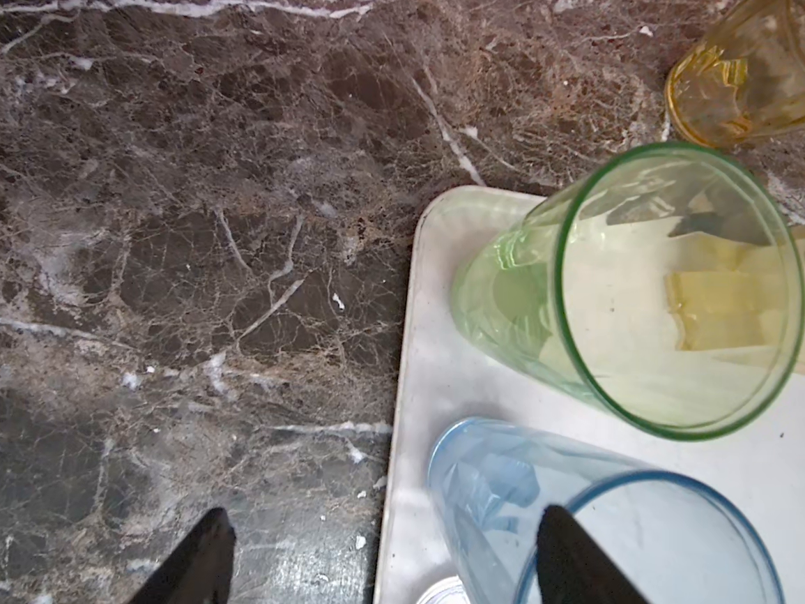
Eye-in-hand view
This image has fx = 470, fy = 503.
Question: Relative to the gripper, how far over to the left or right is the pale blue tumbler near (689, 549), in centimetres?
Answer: Right by 10.3 centimetres

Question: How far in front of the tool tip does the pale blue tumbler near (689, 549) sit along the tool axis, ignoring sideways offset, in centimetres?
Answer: 3.7 centimetres

